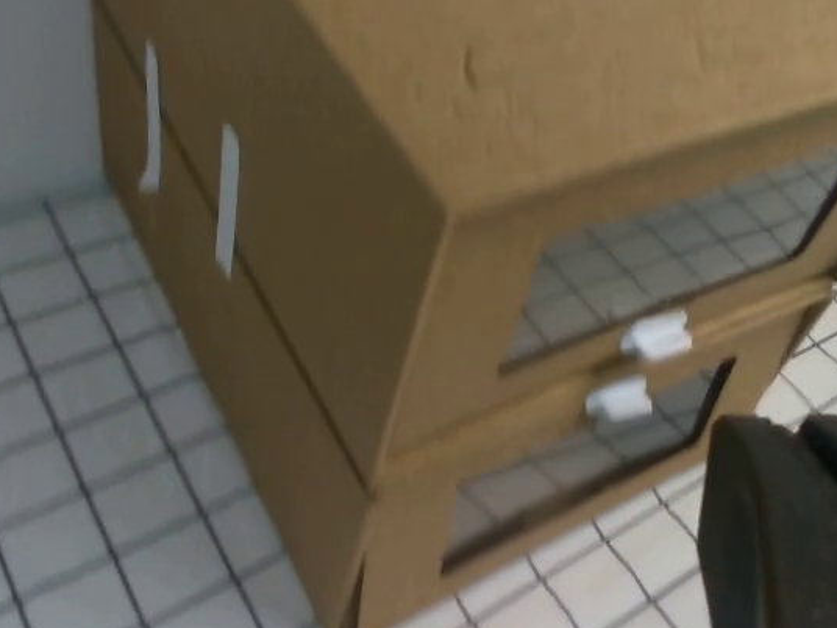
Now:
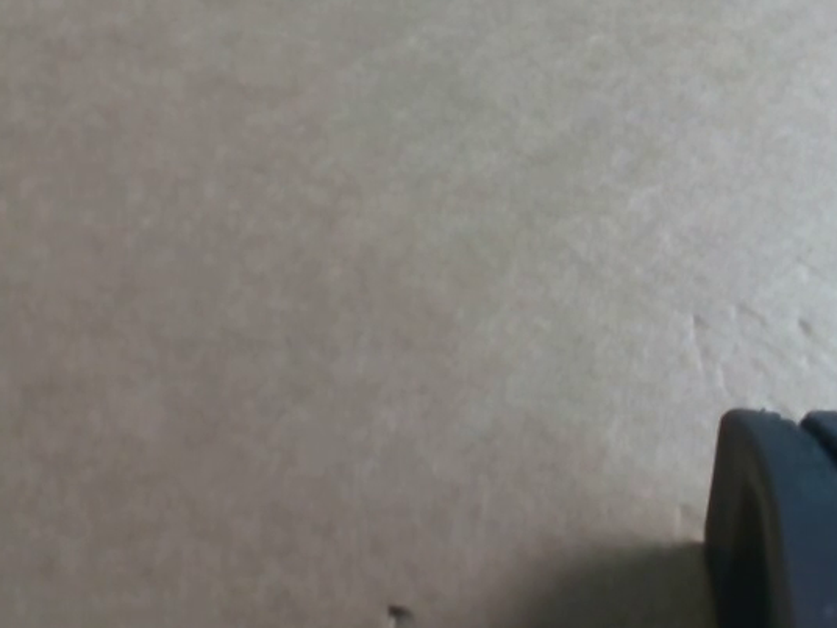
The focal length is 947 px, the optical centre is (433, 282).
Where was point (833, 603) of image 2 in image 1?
on the gripper
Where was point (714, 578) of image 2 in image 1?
on the gripper
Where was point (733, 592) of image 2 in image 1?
on the gripper
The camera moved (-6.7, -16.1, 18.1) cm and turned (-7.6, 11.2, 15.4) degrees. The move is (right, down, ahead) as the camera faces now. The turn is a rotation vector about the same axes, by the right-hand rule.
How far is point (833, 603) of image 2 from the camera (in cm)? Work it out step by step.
Same point in image 1: it moves with the camera, so can't triangulate
Depth by eye ≈ 7.9 cm
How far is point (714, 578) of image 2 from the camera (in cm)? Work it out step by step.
Same point in image 1: it moves with the camera, so can't triangulate
Depth by eye ≈ 12.3 cm
